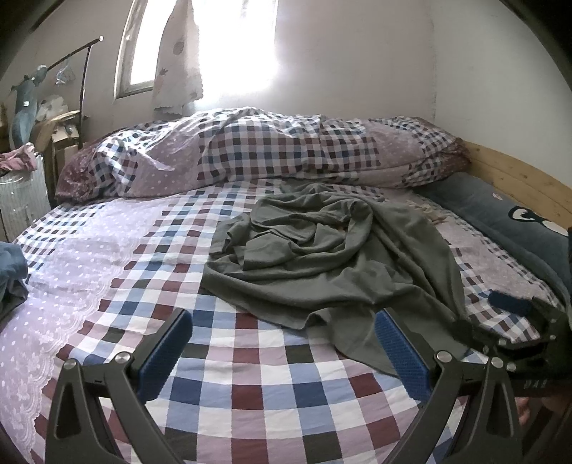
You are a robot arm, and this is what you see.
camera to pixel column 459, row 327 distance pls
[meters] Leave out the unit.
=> 0.198
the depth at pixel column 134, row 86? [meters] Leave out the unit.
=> 0.842
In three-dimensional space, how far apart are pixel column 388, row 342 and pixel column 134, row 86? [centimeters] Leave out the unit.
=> 160.0
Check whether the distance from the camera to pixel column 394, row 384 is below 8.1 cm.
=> nope
